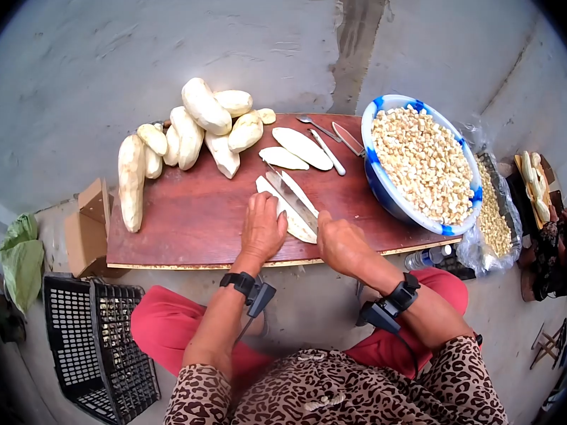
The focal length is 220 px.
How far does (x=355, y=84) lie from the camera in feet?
1.720

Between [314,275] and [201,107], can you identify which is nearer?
[201,107]

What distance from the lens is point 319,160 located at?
51.2 cm

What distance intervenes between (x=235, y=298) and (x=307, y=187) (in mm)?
289

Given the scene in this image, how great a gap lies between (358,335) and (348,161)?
56.9cm

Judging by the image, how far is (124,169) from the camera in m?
0.378

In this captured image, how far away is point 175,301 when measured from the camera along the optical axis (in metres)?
0.343

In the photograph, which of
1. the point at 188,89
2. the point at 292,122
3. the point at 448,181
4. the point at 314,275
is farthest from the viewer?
the point at 314,275

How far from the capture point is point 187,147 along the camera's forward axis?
1.427 ft

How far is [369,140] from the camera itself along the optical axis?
1.297 feet

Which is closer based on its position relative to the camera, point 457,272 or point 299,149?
point 299,149

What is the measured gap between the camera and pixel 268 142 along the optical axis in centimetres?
52.1

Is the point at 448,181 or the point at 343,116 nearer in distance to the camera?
the point at 448,181

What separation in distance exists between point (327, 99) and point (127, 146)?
543 mm

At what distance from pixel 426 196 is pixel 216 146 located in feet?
1.561

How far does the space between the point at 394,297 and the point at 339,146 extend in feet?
1.310

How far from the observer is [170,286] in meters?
0.688

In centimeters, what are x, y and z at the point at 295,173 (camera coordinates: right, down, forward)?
(2.9, -9.1, 50.5)

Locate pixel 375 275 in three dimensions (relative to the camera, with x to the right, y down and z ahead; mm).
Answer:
(129, 86, 276)

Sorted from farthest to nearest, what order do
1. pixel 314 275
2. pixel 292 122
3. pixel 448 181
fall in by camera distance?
pixel 314 275
pixel 292 122
pixel 448 181

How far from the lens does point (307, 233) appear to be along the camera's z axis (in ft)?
1.474

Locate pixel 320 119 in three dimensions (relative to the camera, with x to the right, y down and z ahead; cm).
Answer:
(10.3, -26.3, 56.8)

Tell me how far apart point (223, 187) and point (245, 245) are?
15.6 centimetres
